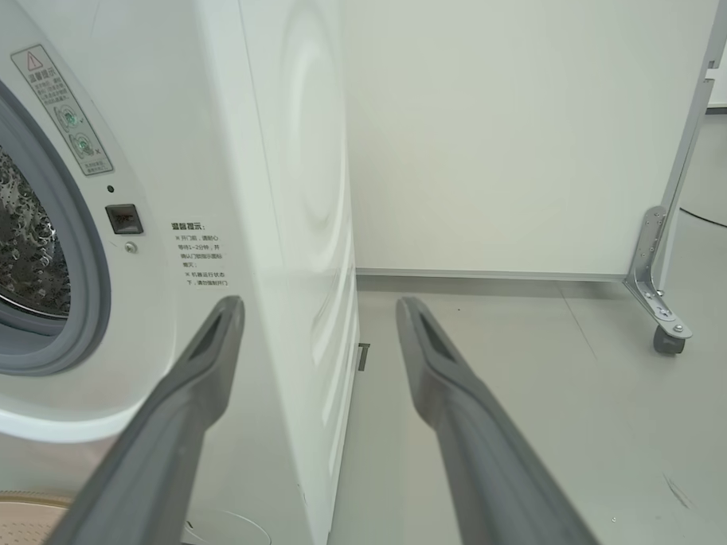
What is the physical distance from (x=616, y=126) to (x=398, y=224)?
0.442 meters

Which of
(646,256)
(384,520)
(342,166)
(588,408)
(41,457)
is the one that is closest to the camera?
(41,457)

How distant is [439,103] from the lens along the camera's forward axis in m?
0.819

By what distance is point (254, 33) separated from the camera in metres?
0.249

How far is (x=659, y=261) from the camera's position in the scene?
0.940 meters

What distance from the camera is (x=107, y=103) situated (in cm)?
20.6

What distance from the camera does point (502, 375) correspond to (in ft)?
2.633

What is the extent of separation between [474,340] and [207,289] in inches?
29.03

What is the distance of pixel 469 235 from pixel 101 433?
81.3 centimetres

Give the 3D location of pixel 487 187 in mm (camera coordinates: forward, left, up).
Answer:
(890, -253, 179)

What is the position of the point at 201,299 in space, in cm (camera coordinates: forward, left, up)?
(26.4, 11.7, -1.8)

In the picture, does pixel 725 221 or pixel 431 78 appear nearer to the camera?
pixel 431 78

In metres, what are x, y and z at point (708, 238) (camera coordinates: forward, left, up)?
(1.265, -0.985, 0.096)

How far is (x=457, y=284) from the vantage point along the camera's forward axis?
3.606ft

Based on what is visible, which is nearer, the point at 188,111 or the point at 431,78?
the point at 188,111

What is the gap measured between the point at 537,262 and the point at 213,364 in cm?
97.8

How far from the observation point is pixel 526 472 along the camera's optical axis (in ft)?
0.214

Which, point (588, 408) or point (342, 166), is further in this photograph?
point (588, 408)

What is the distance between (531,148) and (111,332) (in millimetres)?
819

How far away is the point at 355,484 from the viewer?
590 mm

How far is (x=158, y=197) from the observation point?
0.229m

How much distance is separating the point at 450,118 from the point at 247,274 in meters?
0.697

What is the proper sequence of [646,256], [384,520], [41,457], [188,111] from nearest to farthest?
[188,111] < [41,457] < [384,520] < [646,256]
